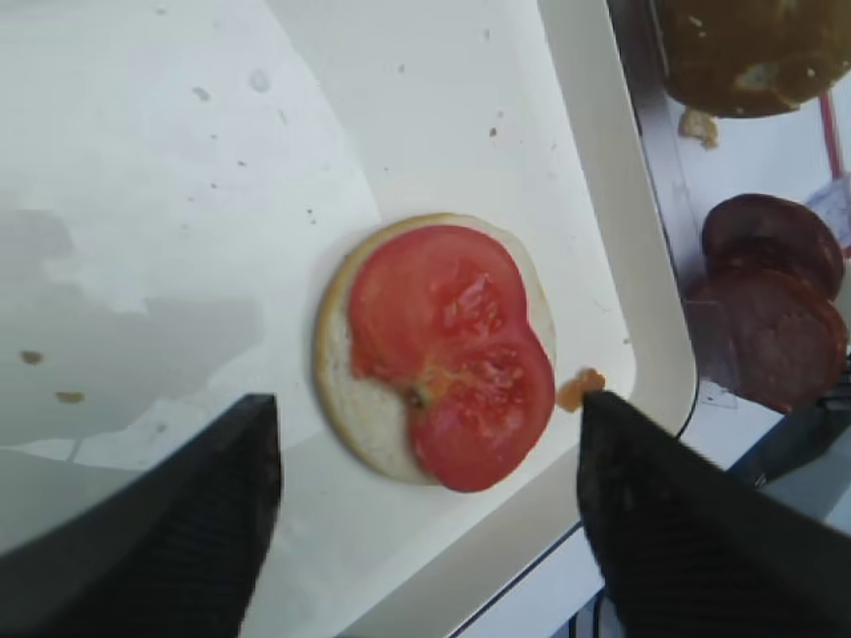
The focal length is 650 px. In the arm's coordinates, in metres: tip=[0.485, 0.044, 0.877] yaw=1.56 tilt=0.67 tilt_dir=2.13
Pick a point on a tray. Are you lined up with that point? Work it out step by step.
Tray: pixel (202, 152)
Where the gripper would land if lowered vertically: (259, 374)
Gap right in the image ≈ -0.017 m
Gap up in the image ≈ 0.065 m
Image right, in the arm's axes = (cos(yaw), sin(yaw)) = (cos(1.56), sin(1.56)) = (0.011, 1.000)
Image up, in the arm's axes = (-sin(yaw), cos(yaw)) = (-1.000, 0.011)
Move = gap right × image right + gap up × image up = -0.017 × (0.011, 1.000) + 0.065 × (-1.000, 0.011) = (-0.065, -0.016) m
Goal = tip + move = (0.485, 0.044) + (-0.065, -0.016) = (0.420, 0.028) m
Distance to move = √((-0.065)² + (-0.016)²) = 0.067 m
Lined up (within 0.02 m)? 0.067 ≥ 0.02, so no
